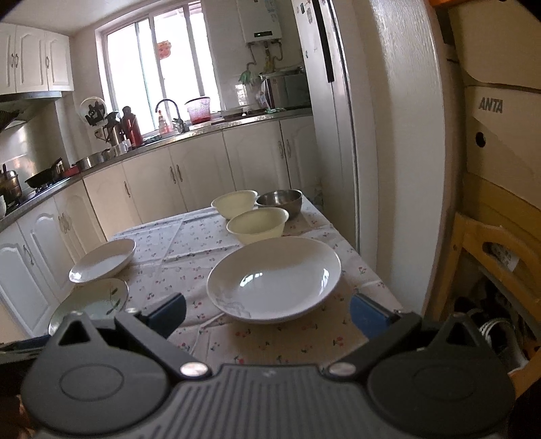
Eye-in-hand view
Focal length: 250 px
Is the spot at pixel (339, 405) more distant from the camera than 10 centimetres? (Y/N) N
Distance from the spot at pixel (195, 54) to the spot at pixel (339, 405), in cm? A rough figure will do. The spot at pixel (339, 405) and the spot at pixel (195, 54) sit about 235 centimetres from each other.
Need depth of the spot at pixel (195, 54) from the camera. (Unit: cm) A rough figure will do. The distance between the lens and the spot at pixel (195, 54) is 167 centimetres.
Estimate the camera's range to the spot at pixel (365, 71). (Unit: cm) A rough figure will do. In camera coordinates, the spot at pixel (365, 71) has a depth of 35 centimetres.
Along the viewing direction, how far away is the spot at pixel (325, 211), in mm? The spot at pixel (325, 211) appears at a camera distance of 1414 millimetres.
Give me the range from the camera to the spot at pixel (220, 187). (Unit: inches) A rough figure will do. Seen from the camera, the spot at pixel (220, 187) lies at a depth of 63 inches.
